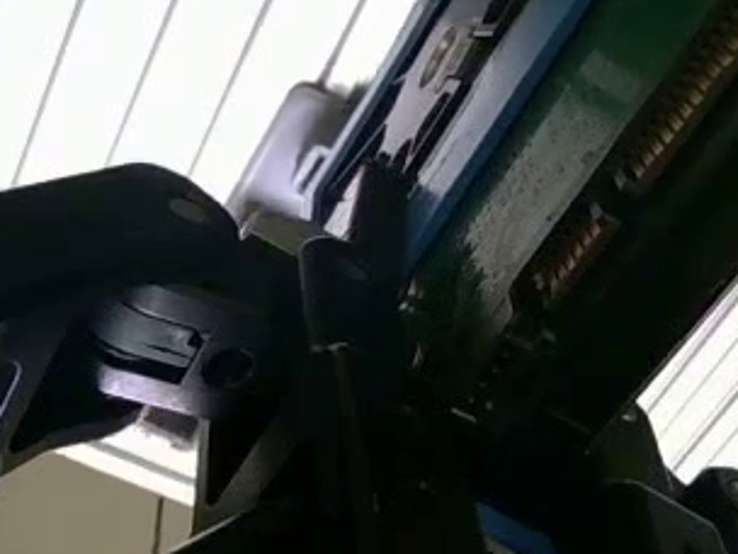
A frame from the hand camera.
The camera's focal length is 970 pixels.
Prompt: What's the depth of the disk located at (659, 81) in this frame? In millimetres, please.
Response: 100 millimetres.

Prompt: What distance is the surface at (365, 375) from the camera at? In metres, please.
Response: 0.098 metres.

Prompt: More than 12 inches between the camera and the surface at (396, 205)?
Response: No.

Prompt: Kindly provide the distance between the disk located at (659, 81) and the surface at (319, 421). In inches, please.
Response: 2.0 inches.

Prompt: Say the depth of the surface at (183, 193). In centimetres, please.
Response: 11.5 centimetres.

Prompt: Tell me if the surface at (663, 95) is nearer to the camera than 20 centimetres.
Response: Yes.

